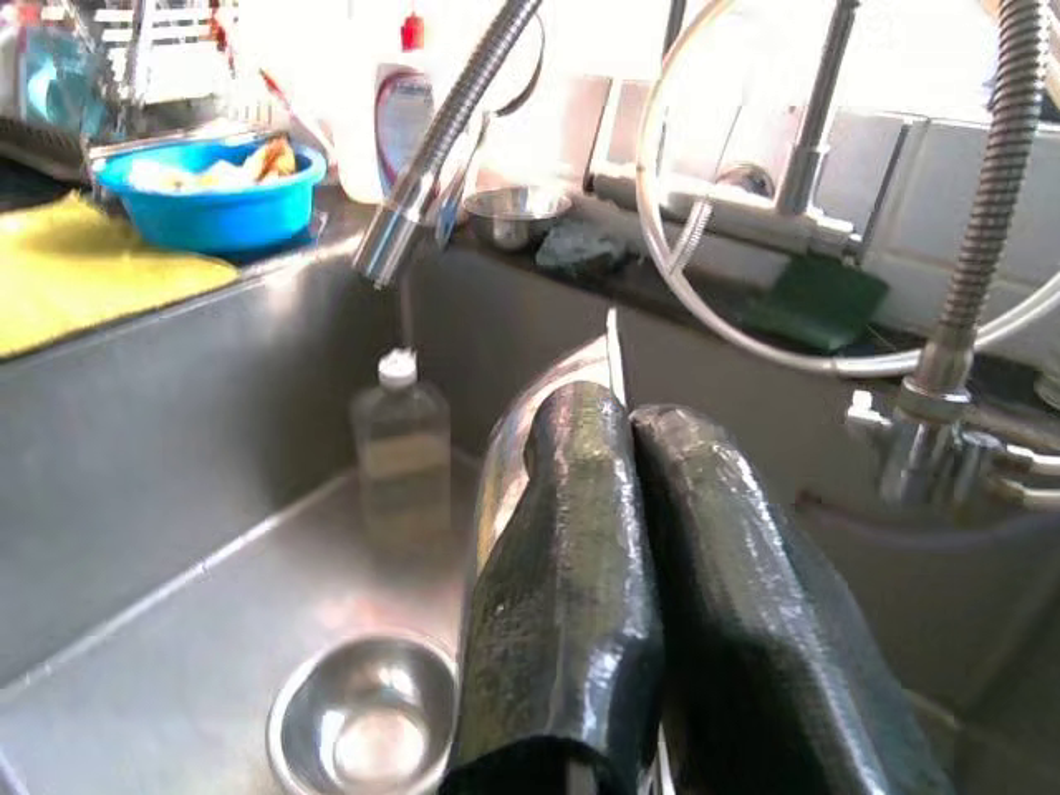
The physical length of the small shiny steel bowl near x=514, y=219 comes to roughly 0.079 metres.
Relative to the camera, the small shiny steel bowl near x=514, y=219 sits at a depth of 0.515 metres.
